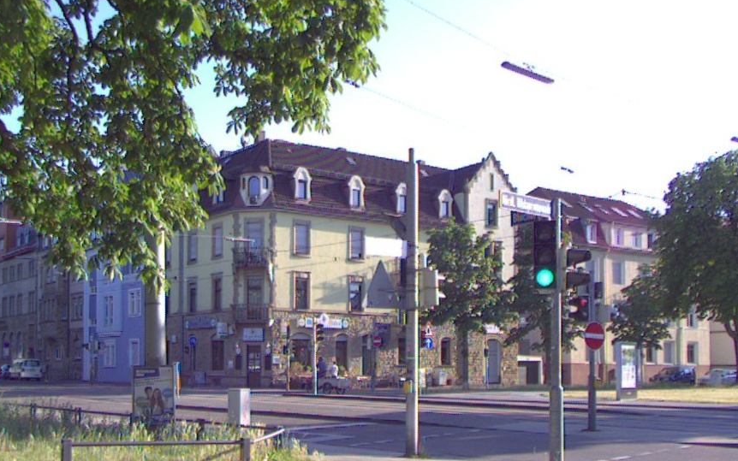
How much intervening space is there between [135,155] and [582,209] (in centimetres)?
7058

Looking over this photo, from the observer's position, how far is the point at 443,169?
70.3 m

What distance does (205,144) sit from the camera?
9717 millimetres

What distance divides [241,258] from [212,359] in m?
7.78

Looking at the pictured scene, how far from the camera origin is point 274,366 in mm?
54367

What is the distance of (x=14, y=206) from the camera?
38.5 ft

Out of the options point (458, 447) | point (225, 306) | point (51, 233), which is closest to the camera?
point (51, 233)

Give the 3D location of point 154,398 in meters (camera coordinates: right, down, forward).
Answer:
(-3.36, 2.51, 12.73)

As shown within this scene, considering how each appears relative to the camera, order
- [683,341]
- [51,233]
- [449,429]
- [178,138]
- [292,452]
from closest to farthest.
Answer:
1. [178,138]
2. [292,452]
3. [51,233]
4. [449,429]
5. [683,341]

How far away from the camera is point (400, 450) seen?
1299cm

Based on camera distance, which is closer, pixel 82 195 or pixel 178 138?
pixel 178 138

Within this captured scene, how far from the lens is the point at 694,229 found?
61.1 metres

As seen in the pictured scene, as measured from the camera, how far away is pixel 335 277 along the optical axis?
58.1 meters

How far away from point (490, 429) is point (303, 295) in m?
39.9

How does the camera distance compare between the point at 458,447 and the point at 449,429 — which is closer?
the point at 458,447

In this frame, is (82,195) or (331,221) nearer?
(82,195)

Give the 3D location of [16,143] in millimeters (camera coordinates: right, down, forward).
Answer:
(-4828, -1169, 11223)

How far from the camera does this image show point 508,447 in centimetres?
1423

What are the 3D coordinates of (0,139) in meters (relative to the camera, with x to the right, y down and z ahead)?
(-4.68, -1.12, 10.38)

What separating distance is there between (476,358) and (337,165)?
58.7 feet

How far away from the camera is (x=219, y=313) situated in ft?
183

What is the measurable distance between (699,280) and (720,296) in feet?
5.43

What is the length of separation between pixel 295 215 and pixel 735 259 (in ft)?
104
